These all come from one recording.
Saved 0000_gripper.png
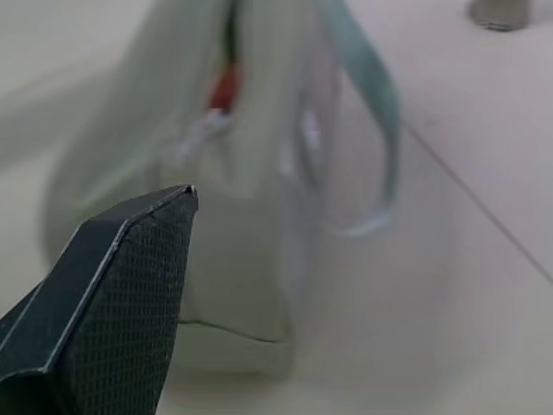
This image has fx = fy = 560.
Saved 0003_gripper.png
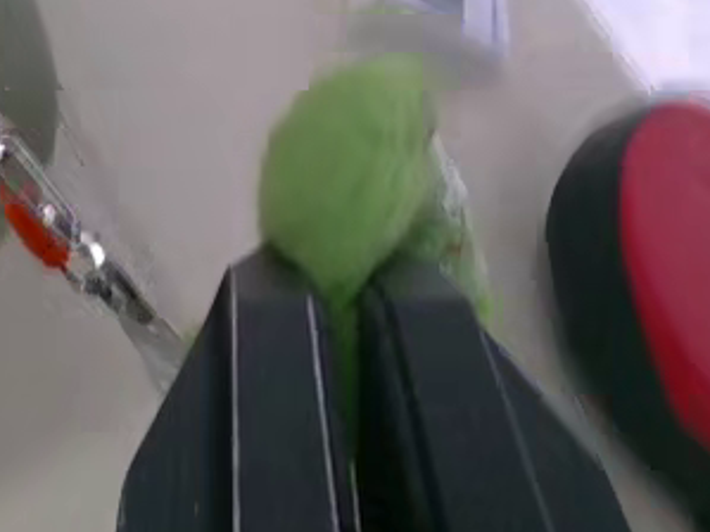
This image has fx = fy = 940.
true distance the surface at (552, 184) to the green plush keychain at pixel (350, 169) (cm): 41
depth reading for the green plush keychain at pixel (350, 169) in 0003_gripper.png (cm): 9
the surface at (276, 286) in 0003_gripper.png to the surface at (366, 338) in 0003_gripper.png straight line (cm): 1
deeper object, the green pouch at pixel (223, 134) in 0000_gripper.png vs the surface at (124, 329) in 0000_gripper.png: green pouch at pixel (223, 134) in 0000_gripper.png
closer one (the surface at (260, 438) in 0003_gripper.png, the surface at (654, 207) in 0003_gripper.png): surface at (260, 438) in 0003_gripper.png
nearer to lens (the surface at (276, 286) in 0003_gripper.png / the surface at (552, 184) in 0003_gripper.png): surface at (276, 286) in 0003_gripper.png
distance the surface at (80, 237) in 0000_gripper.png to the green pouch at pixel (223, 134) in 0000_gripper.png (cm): 16
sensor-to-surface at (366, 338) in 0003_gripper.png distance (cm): 8
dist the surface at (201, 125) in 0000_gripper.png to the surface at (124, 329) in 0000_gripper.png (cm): 17
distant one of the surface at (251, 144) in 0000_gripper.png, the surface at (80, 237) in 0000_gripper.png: surface at (251, 144) in 0000_gripper.png
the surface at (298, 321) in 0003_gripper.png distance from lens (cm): 7
